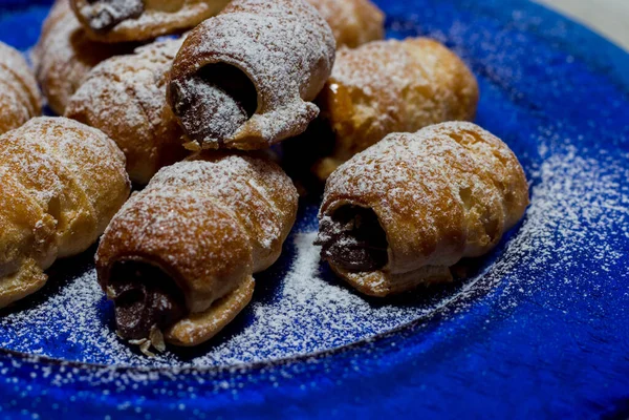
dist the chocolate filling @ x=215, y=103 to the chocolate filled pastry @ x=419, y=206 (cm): 7
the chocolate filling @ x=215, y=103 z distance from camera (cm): 31
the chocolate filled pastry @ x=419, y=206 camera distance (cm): 31
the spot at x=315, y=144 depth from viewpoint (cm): 36
